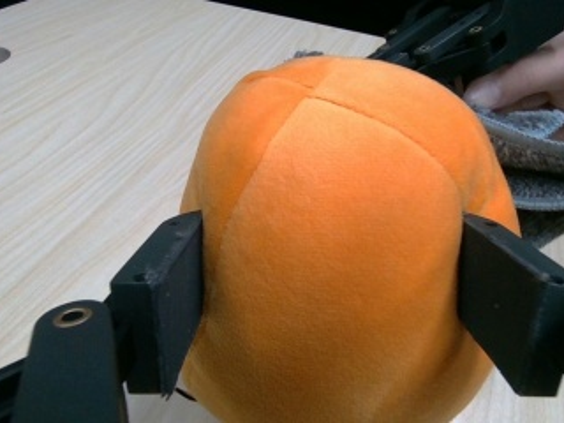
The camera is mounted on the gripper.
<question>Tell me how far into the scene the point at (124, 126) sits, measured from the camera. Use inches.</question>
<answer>about 11.6 inches</answer>
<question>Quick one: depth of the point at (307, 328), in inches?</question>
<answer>about 2.9 inches</answer>
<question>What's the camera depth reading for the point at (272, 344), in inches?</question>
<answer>about 3.0 inches</answer>
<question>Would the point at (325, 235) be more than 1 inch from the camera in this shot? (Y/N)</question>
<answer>Y</answer>
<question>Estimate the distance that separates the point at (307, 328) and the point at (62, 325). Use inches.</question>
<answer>about 1.7 inches</answer>
